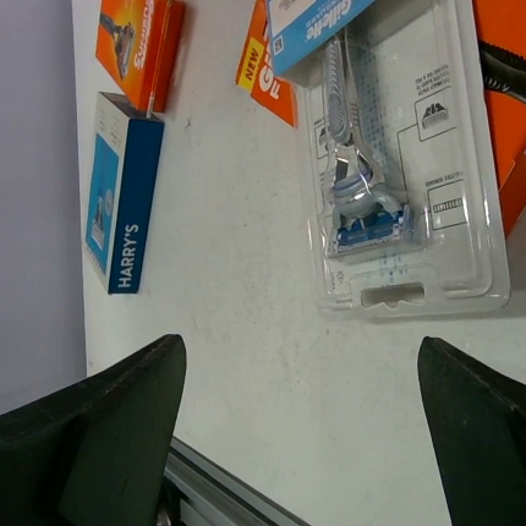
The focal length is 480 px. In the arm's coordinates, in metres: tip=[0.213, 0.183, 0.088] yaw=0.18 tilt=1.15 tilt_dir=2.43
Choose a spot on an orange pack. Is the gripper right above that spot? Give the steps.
Orange pack: at (273, 92)
Where the gripper would land: (431, 318)
Gap right in the image ≈ -0.111 m
Gap up in the image ≈ 0.112 m
Image right, in the arm's axes = (cos(yaw), sin(yaw)) = (cos(0.18), sin(0.18)) = (0.984, 0.179)
Image up, in the arm's axes = (-sin(yaw), cos(yaw)) = (-0.179, 0.984)
Move = gap right · image right + gap up · image up = -0.111 · (0.984, 0.179) + 0.112 · (-0.179, 0.984) = (-0.129, 0.090) m
Target = tip + move = (0.213, 0.183) + (-0.129, 0.090) = (0.084, 0.273) m
Length of the move = √((-0.129)² + 0.090²) = 0.157 m
Lined up (within 0.02 m)? 0.157 ≥ 0.02, so no
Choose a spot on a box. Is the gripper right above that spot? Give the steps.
Box: at (129, 137)
Where the gripper would land: (431, 318)
Gap right in the image ≈ -0.340 m
Gap up in the image ≈ 0.124 m
Image right, in the arm's axes = (cos(yaw), sin(yaw)) = (cos(0.18), sin(0.18)) = (0.984, 0.179)
Image up, in the arm's axes = (-sin(yaw), cos(yaw)) = (-0.179, 0.984)
Move = gap right · image right + gap up · image up = -0.340 · (0.984, 0.179) + 0.124 · (-0.179, 0.984) = (-0.357, 0.061) m
Target = tip + move = (0.213, 0.183) + (-0.357, 0.061) = (-0.144, 0.244) m
Length of the move = √((-0.357)² + 0.061²) = 0.362 m
Lined up (within 0.02 m)? 0.362 ≥ 0.02, so no
